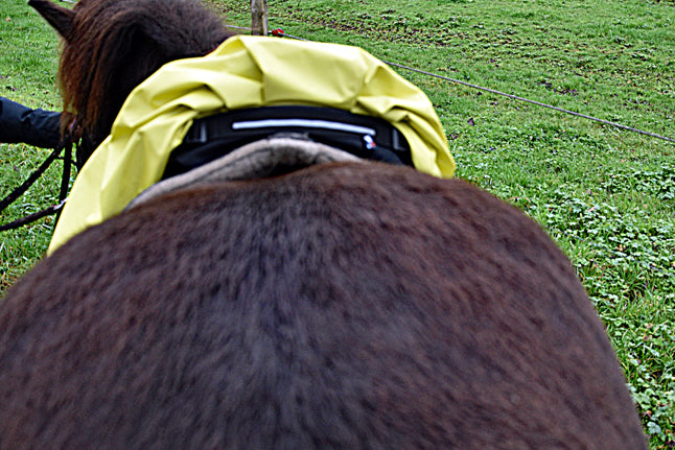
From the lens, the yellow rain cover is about 98 centimetres away.
